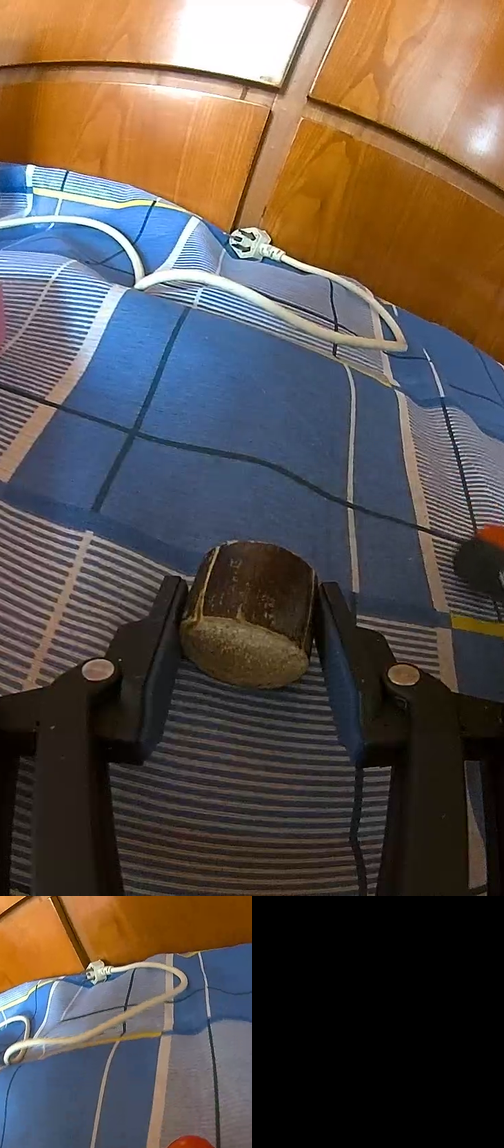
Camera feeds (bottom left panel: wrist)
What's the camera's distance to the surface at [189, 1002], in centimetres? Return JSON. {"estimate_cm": 22.4}
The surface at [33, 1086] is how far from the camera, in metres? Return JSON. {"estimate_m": 0.210}
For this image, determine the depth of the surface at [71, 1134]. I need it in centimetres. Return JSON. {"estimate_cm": 16.1}
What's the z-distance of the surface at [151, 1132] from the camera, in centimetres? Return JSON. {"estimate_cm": 13.9}
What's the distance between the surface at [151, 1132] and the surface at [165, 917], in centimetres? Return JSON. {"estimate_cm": 27.3}
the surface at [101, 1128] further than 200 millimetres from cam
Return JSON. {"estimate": false}
